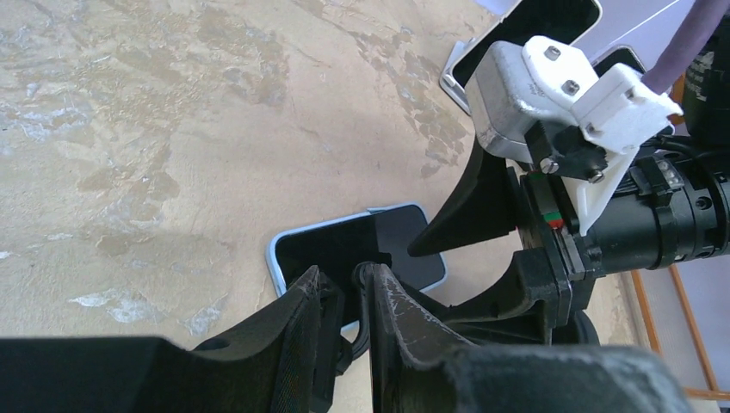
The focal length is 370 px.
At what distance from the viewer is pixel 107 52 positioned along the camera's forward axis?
0.231 m

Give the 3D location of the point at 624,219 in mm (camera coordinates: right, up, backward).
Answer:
(118, -5, -170)

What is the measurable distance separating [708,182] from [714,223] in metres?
0.019

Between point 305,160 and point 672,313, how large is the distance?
66.3 cm

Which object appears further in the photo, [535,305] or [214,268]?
[214,268]

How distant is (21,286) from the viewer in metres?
0.172

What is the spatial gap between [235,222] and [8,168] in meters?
0.114

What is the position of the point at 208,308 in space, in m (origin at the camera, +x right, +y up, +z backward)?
(-0.094, -0.057, -0.215)

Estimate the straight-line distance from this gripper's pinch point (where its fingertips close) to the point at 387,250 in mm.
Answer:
150

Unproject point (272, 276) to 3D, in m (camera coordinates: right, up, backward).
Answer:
(-0.064, -0.043, -0.241)

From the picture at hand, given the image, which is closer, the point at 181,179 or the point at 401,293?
the point at 401,293

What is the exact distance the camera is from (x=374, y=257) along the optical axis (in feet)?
0.942

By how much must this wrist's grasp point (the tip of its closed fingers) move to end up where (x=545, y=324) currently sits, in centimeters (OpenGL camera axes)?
(9.3, -3.1, -3.2)

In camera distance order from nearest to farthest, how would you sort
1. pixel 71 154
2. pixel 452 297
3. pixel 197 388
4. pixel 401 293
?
pixel 197 388, pixel 401 293, pixel 71 154, pixel 452 297

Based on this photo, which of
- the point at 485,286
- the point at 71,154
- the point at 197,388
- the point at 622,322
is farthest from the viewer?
the point at 622,322

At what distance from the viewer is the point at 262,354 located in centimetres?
6.2

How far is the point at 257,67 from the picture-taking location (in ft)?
0.971

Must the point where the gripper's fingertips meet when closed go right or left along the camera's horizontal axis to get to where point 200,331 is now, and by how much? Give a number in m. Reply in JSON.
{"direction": "left", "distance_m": 0.089}

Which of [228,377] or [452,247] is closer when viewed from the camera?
[228,377]

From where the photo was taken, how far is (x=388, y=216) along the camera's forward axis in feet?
1.014

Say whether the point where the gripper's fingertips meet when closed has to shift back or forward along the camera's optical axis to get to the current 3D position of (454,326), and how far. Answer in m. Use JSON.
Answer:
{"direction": "forward", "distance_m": 0.072}

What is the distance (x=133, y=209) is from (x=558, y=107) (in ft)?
0.719

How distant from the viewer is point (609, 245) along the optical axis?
0.563ft

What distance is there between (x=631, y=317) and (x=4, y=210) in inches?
26.44

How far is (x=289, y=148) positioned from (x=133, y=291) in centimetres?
14.4

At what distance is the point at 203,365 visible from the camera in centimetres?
4.3

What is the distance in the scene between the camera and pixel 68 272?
18.3 cm
